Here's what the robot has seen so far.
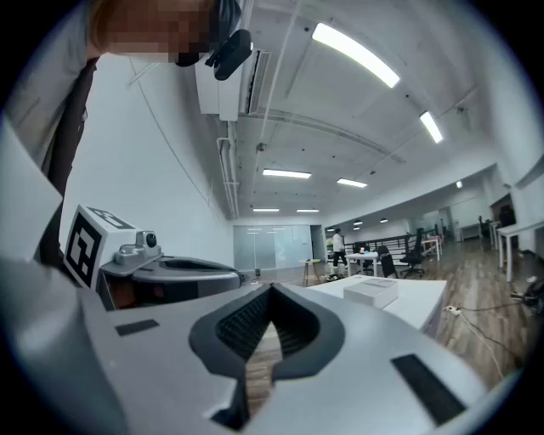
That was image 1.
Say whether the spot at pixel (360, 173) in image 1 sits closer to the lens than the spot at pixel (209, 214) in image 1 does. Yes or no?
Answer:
no
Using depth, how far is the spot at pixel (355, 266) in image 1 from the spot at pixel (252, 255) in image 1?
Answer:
4.45 metres
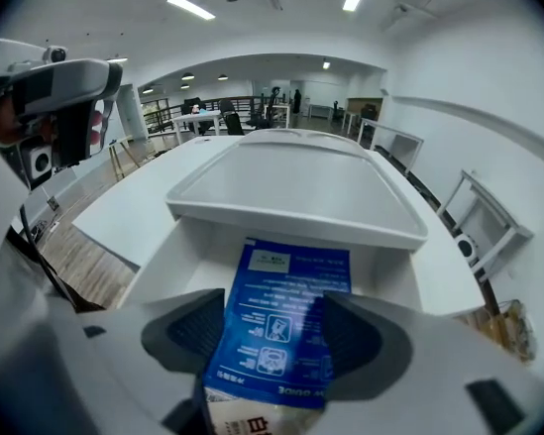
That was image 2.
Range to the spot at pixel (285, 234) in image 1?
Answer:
About 6.38 metres.
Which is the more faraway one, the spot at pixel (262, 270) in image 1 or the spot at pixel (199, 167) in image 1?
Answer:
The spot at pixel (262, 270) in image 1 is further.
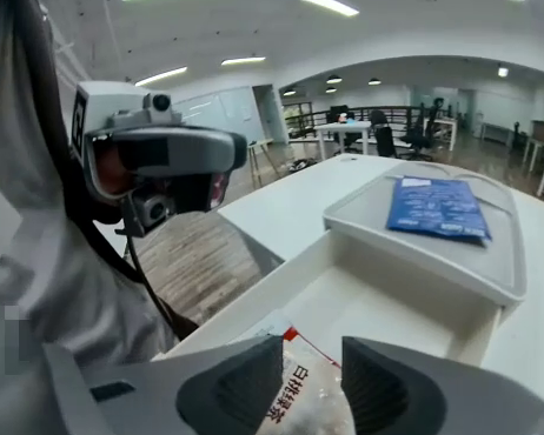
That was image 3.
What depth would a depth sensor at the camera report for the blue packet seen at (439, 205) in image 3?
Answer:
Around 0.13 metres.
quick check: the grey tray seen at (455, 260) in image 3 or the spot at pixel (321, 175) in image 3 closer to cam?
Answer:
The grey tray seen at (455, 260) in image 3 sits closer.
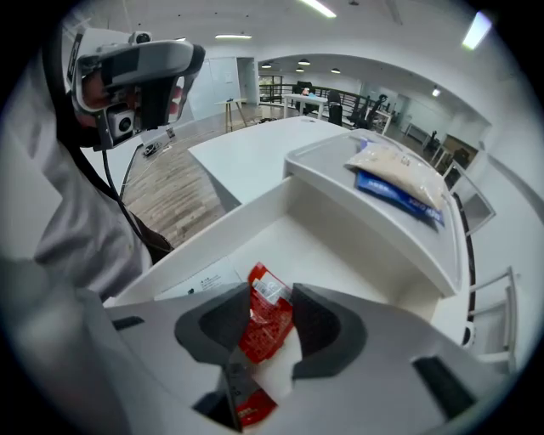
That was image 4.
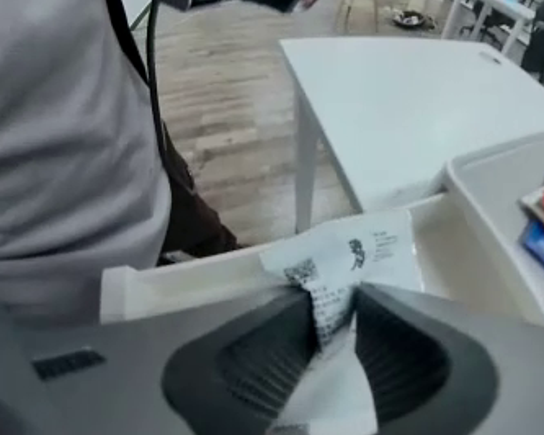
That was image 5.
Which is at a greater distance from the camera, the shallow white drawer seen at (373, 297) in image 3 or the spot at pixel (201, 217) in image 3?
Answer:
The spot at pixel (201, 217) in image 3 lies farther out.
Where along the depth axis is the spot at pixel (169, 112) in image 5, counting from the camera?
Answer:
Roughly 1.43 metres from the viewpoint.
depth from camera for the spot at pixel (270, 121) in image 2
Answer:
Maybe 2.71 metres.
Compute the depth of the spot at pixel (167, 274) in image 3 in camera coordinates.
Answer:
1.64 metres.
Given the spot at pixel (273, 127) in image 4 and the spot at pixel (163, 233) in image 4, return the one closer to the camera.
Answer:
Looks like the spot at pixel (273, 127) in image 4.
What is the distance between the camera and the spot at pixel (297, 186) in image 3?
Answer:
About 0.51 metres from the camera.
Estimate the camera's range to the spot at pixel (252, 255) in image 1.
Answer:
5.95 metres or so.
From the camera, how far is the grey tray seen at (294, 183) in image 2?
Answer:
0.11 metres or so.
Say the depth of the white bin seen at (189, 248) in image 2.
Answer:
It's 0.11 metres away.
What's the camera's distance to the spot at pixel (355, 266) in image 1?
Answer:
It's roughly 4.25 metres from the lens.
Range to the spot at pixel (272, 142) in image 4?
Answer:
0.33 metres.
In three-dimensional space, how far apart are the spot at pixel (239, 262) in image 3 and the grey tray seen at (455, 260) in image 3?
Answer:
Estimated: 1.49 metres.
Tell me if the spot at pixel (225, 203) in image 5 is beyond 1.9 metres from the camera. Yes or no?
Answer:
no
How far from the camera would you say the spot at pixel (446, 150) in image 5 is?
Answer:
The spot at pixel (446, 150) in image 5 sits about 0.23 metres away.
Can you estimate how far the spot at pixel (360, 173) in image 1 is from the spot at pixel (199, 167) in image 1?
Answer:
The distance is about 4.92 metres.
